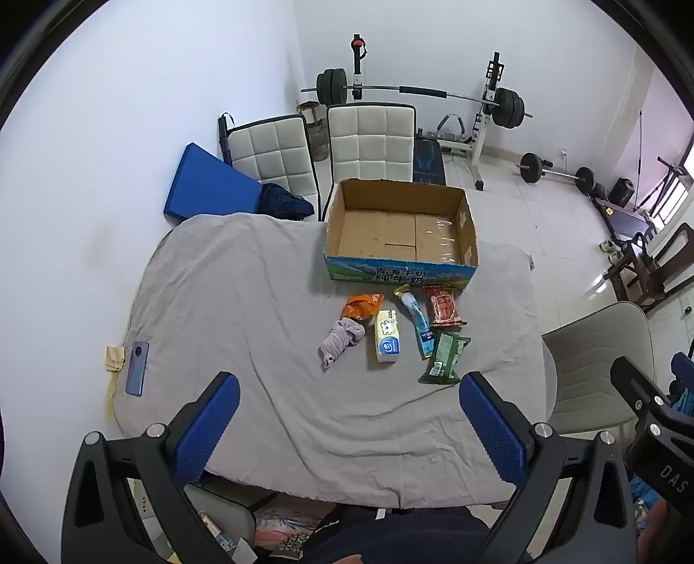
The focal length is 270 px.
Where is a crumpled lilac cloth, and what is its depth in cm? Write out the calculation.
Position in the image: (341, 341)
Edges: (321, 352), (358, 323)
Span in the image = √((358 − 321)² + (352 − 323)²) = 47 px
True span ≈ 9.4 cm
Depth = focal length × true span / span in the image = 270 × 9.4 / 47 = 54.0 cm
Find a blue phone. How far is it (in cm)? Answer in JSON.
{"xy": [138, 368], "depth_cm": 53.1}
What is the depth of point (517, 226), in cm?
156.9
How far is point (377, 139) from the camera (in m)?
1.021
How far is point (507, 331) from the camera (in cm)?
53.1
